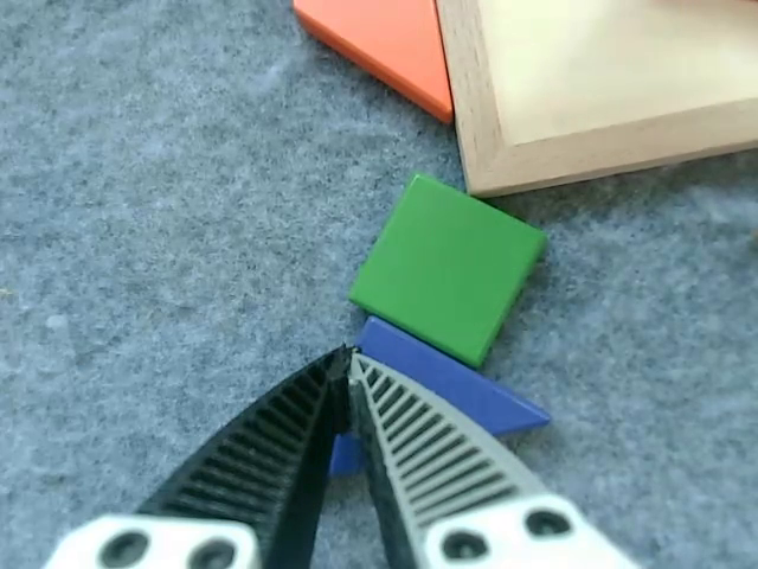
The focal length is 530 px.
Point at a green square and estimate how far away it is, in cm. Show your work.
Position in the image: (445, 269)
Edges: (381, 233), (513, 302)
Apparent span = sqrt((513 - 381)**2 + (302 - 233)**2) = 149 px
Physical span ~ 3.5 cm
Depth = focal length * physical span / apparent span = 530 * 3.5 / 149 = 12.4 cm
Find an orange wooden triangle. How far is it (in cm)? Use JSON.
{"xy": [391, 36], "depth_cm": 13.1}
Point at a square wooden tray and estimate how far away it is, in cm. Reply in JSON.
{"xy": [572, 91], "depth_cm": 13.1}
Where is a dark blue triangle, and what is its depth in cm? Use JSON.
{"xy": [490, 403], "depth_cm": 12.1}
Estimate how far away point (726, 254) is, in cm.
12.6
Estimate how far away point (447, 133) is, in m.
0.137
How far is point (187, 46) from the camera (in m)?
0.148
